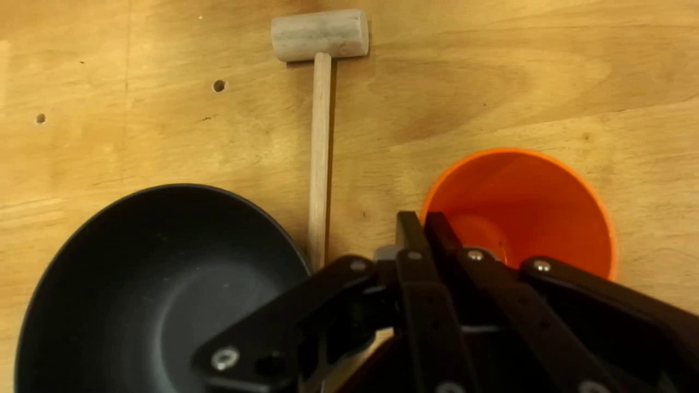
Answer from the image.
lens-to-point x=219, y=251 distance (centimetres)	26.1
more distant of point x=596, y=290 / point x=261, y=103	point x=261, y=103
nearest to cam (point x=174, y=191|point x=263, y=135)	point x=174, y=191
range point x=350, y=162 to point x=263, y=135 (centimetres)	6.8
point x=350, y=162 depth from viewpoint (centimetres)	27.0
